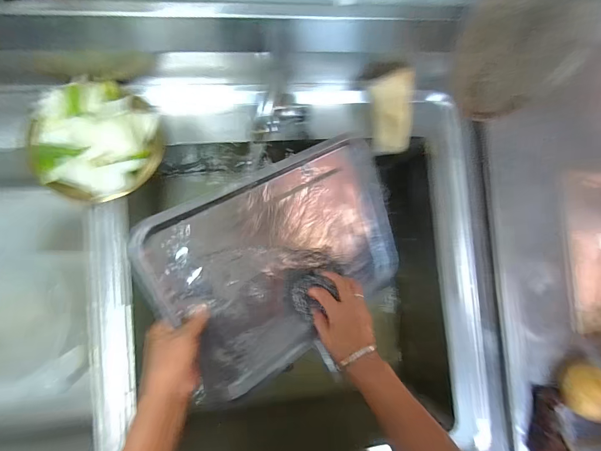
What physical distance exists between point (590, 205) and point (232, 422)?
3.116ft

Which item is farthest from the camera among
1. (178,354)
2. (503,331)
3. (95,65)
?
(503,331)

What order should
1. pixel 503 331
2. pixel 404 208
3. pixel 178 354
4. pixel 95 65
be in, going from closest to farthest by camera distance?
pixel 178 354, pixel 95 65, pixel 503 331, pixel 404 208

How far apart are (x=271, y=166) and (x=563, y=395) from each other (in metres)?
0.60

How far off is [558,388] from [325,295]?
42.5 cm

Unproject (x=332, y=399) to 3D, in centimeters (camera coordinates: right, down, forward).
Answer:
(7.1, 39.2, 74.4)

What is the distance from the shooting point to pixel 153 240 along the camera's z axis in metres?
0.40

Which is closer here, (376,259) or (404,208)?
(376,259)

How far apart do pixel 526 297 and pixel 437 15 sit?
1.523 feet

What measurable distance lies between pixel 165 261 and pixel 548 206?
61.2 centimetres

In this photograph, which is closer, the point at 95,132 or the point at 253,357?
the point at 95,132

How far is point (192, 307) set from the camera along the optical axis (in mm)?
435

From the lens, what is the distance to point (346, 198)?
0.56 m

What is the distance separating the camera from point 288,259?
1.694ft

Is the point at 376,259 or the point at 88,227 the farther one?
the point at 376,259

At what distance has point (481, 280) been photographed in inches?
21.77

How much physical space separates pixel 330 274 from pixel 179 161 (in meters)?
0.41

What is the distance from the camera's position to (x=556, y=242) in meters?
0.56

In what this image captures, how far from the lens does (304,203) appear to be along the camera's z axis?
523mm

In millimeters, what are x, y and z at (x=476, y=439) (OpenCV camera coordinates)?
(289, 352, 543)

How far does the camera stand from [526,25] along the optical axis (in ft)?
1.46

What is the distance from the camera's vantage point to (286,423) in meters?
0.74

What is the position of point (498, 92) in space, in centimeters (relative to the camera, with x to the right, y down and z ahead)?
(29.6, -19.9, 49.4)
